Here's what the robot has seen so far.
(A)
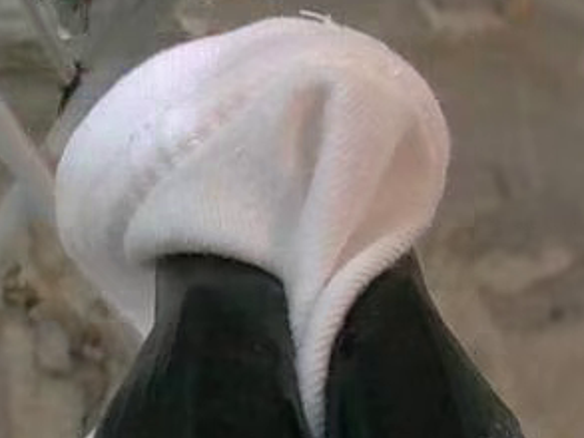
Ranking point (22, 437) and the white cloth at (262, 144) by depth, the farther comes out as point (22, 437).
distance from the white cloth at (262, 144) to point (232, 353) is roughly 2 centimetres
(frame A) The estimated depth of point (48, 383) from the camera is 87 centimetres.
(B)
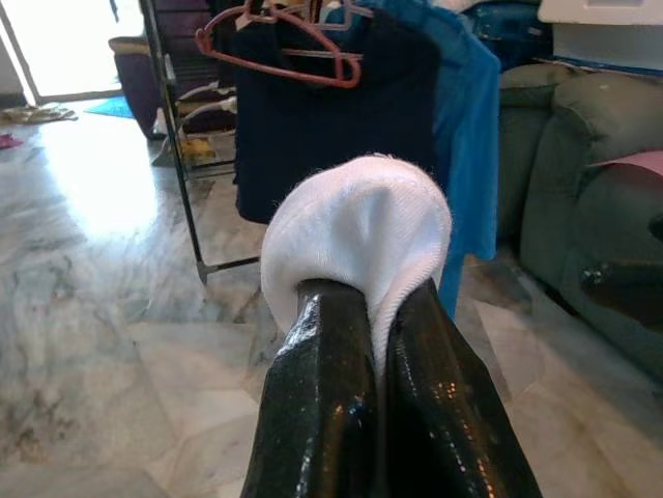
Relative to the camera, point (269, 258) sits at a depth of 9 centimetres.
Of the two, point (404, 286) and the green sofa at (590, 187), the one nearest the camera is point (404, 286).
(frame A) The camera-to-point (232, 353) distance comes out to 6 centimetres.
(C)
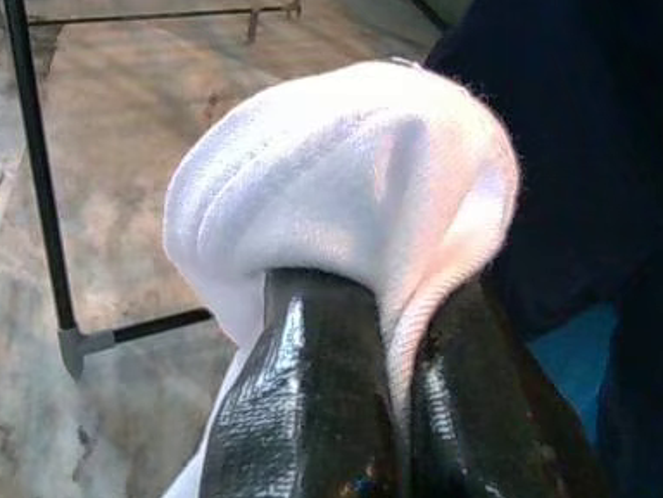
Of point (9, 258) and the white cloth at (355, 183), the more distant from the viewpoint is point (9, 258).
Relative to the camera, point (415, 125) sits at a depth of 7 centimetres.
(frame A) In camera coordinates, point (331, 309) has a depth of 7 centimetres.
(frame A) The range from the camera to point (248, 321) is 7 centimetres.
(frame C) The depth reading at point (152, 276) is 91 centimetres.
